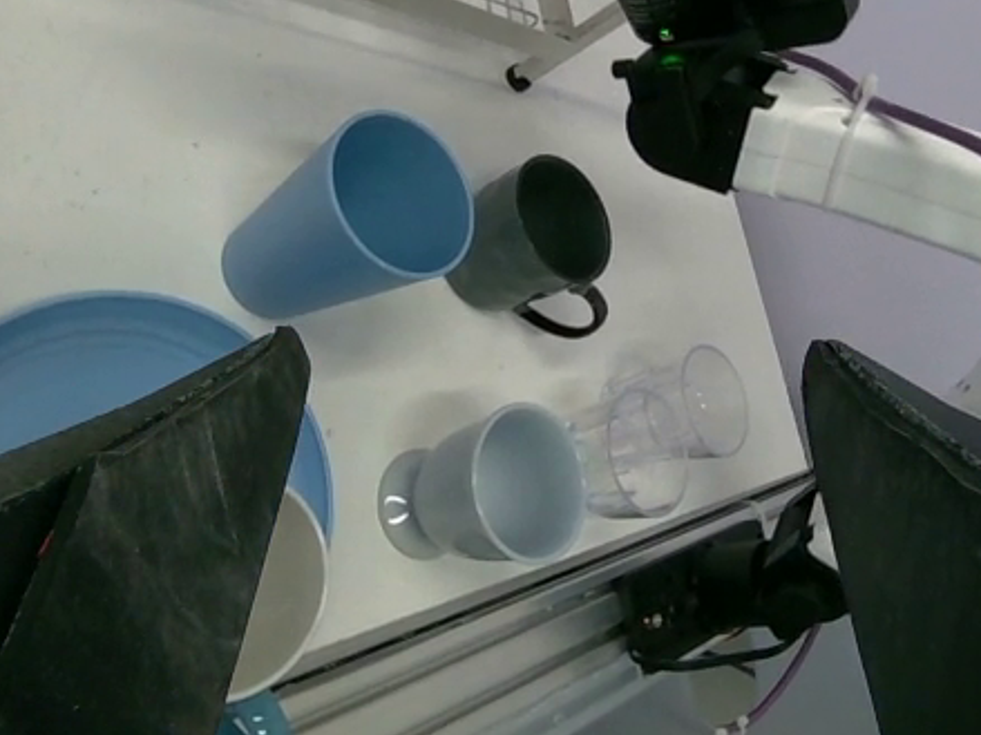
Which way would a fan aimed from the blue tumbler at the dark mug push the air, right or left as seen by the camera?
right
If the arm picks up objects in order from the right of the image to the left, which does it grab first, the blue tumbler or the dark mug?
the dark mug
